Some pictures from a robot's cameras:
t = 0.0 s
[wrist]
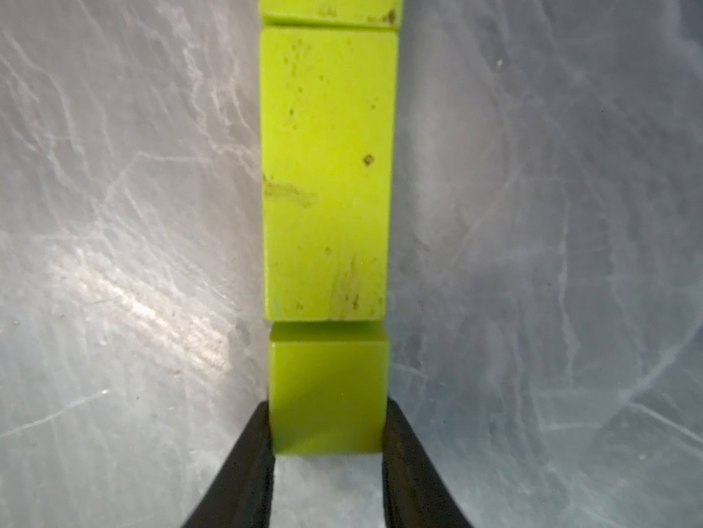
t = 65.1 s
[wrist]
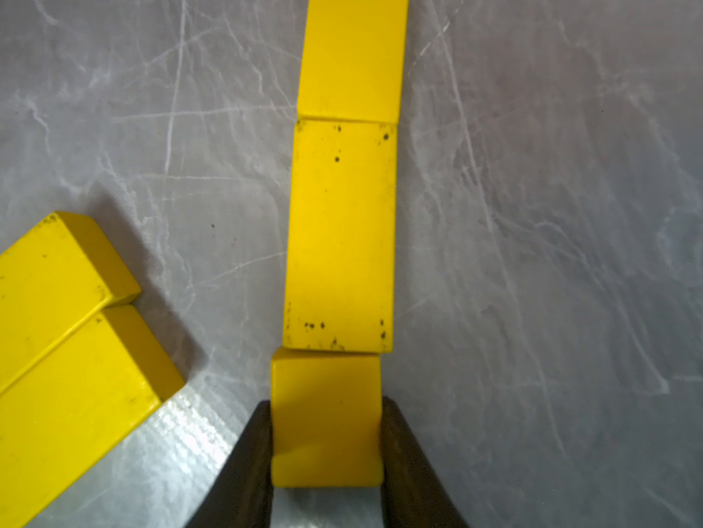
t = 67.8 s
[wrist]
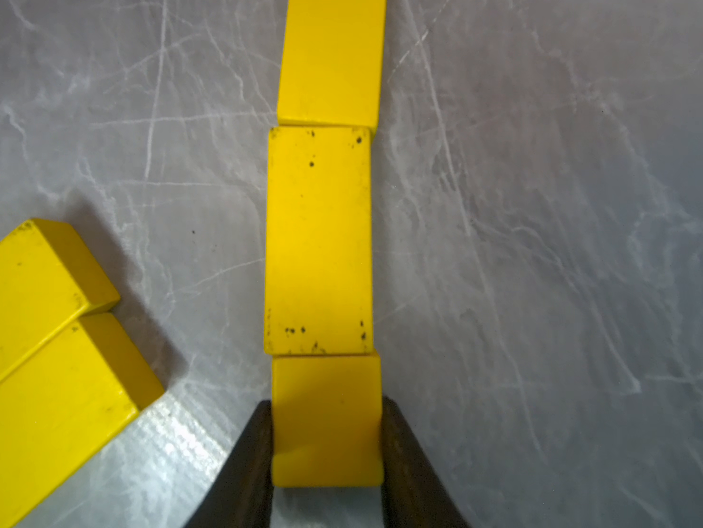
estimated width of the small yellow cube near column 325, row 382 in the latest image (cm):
2.9
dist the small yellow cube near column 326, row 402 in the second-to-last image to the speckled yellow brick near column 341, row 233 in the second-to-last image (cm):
4.3
